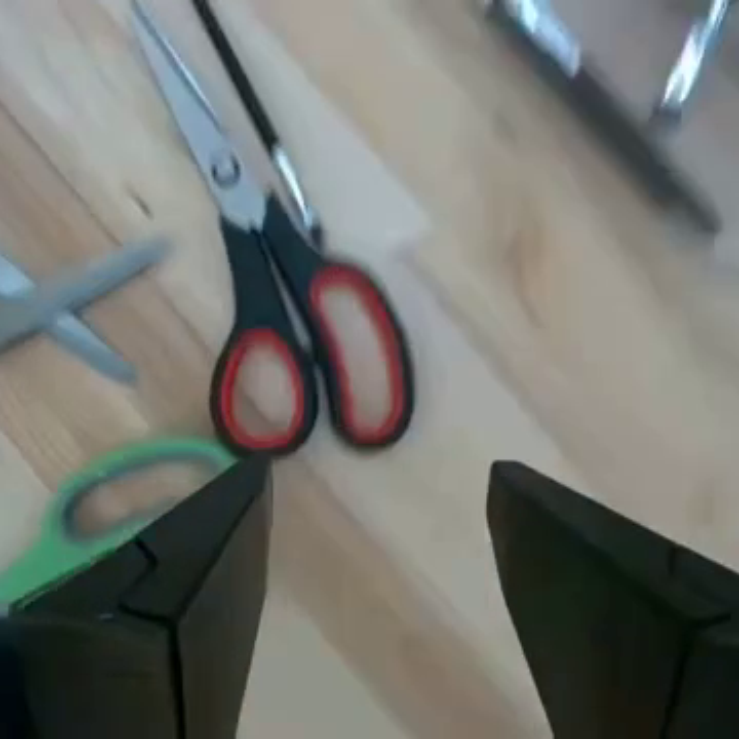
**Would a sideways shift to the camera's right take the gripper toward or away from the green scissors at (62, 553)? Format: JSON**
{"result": "away from"}

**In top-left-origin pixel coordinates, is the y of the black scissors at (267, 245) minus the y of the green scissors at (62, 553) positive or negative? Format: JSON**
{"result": "negative"}

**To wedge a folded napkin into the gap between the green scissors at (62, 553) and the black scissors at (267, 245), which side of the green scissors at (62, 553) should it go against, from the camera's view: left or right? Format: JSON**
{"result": "right"}

